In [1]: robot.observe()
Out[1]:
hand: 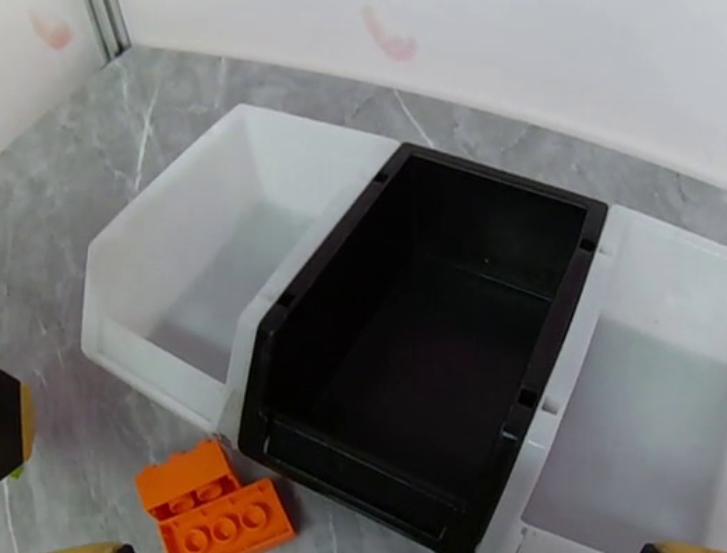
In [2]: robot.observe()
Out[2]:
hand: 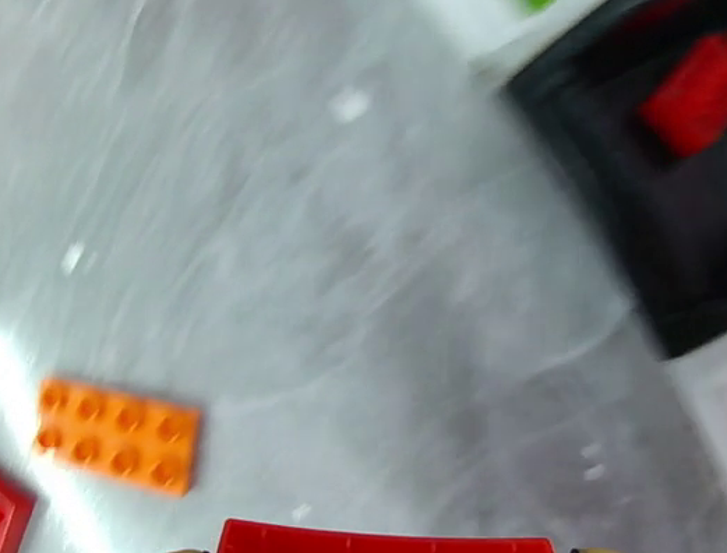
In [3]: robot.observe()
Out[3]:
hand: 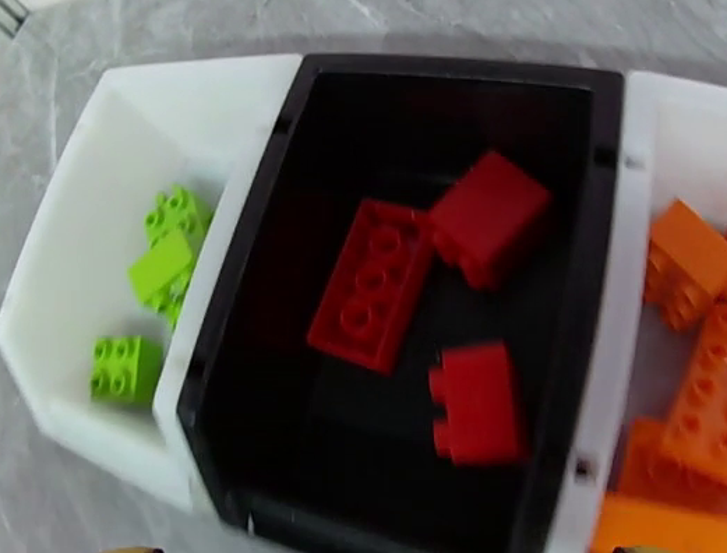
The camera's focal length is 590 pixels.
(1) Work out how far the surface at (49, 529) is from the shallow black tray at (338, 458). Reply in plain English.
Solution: Between the surface at (49, 529) and the shallow black tray at (338, 458), the distance is 19.1 cm.
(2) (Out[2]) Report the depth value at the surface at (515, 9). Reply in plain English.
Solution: The camera sees the surface at (515, 9) at a depth of 19.9 cm.
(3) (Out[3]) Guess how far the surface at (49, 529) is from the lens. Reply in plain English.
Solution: The surface at (49, 529) appears at a camera distance of 27.7 cm.
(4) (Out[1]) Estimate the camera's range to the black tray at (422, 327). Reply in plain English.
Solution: The camera's distance to the black tray at (422, 327) comes out to 33.5 cm.
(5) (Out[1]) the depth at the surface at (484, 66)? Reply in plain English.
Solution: The surface at (484, 66) lies at roughly 47.7 cm from the camera.
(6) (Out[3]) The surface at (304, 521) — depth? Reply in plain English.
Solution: The surface at (304, 521) has a depth from the camera of 18.8 cm.
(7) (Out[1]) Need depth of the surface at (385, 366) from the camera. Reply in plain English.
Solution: From where the picture was taken, the surface at (385, 366) is about 32.0 cm away.
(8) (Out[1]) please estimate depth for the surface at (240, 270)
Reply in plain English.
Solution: By my estimate, the surface at (240, 270) is 38.0 cm from the camera.
